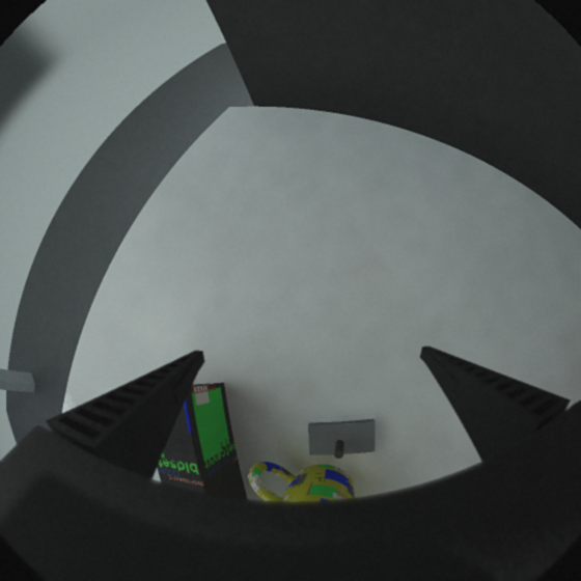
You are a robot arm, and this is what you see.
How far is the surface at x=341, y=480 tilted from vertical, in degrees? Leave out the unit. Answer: 3
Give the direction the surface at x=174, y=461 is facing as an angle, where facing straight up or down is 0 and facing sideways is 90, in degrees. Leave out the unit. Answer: 0
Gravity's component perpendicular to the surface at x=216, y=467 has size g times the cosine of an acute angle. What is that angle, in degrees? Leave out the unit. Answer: 90
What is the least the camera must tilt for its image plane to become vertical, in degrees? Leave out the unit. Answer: 70
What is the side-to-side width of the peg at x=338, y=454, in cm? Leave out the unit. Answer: 0.8
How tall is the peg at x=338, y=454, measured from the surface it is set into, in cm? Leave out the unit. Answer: 3.0
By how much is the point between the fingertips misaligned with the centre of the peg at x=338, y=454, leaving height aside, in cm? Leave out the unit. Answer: 8.7
